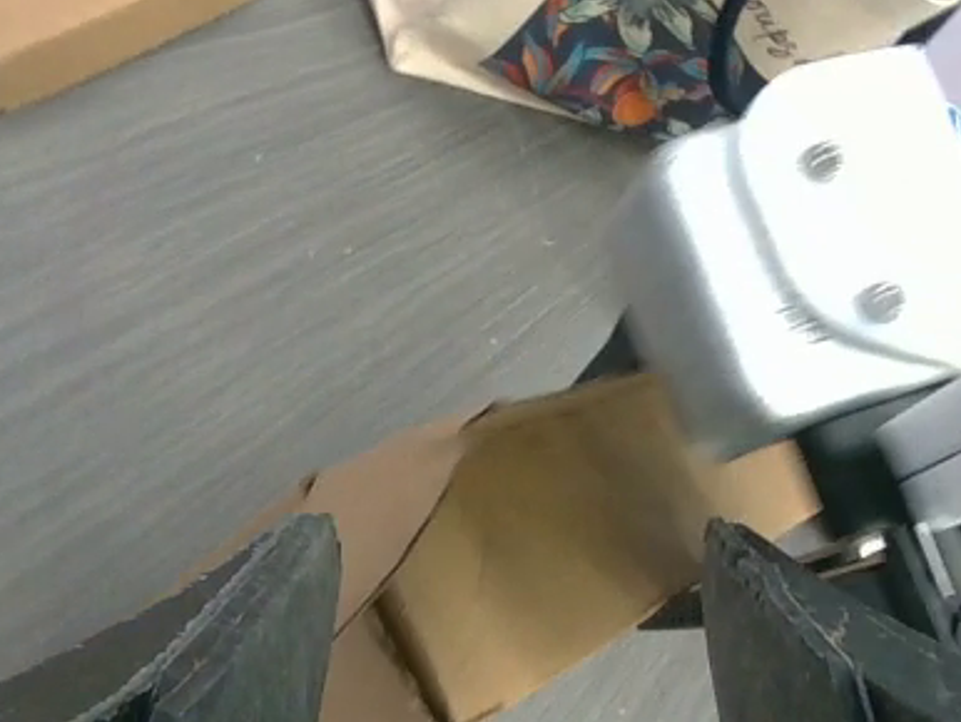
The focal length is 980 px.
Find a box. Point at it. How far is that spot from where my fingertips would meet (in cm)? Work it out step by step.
Where the fingertips would meet: pixel (517, 538), depth ~ 14.9 cm
Box: pixel (514, 536), depth ~ 23.2 cm
Ahead = object depth - fingertip depth = 23.2 - 14.9 = 8.3 cm
Right of the fingertips ~ -0.3 cm
Down from the fingertips ~ 1.0 cm
Straight-line distance = sqrt(ahead**2 + right**2 + down**2) = sqrt(8.3**2 + (-0.3)**2 + 1.0**2) = 8.4 cm
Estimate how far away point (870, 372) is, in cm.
12.6
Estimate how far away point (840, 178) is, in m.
0.126
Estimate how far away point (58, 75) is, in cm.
42.6
